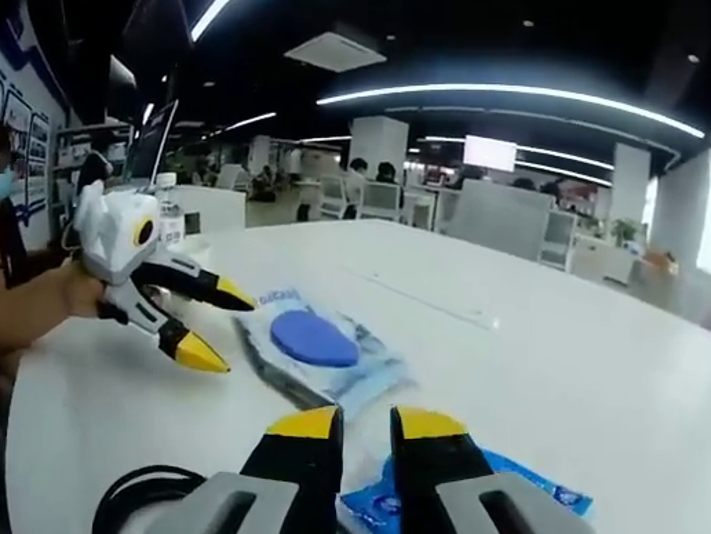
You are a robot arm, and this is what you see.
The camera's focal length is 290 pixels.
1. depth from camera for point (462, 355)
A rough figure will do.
0.3 metres from the camera.
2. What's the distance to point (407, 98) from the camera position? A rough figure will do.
Somewhere near 4.6 metres.
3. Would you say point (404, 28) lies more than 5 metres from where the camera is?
no
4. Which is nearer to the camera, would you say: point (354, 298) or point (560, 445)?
Point (560, 445).
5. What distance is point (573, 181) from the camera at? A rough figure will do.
It's 4.2 metres away.
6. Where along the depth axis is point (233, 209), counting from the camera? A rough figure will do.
Approximately 2.1 metres.
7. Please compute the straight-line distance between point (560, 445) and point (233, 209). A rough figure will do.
Around 2.3 metres, point to point.
